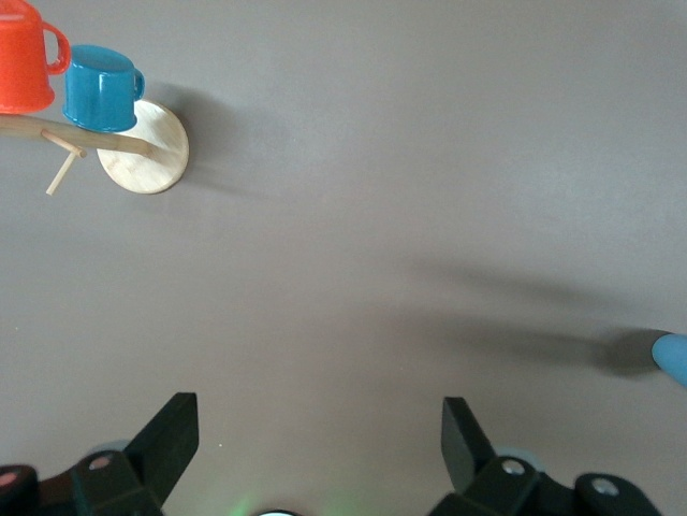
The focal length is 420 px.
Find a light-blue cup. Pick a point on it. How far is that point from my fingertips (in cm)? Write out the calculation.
Where the fingertips would meet: at (320, 420), depth ≈ 16.4 cm
Light-blue cup: at (103, 83), depth ≈ 43.6 cm
Forward = object depth − fingertip depth = 43.6 − 16.4 = 27.2 cm
Right of the fingertips ≈ -24.7 cm
Down from the fingertips ≈ -25.2 cm
Total distance = √(forward² + right² + down²) = √(27.2² + (-24.7)² + (-25.2)²) = 44.6 cm
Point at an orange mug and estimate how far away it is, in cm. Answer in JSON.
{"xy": [27, 91], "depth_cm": 33.6}
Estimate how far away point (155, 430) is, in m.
0.12
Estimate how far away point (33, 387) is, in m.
0.68
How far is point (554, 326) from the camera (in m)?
0.63
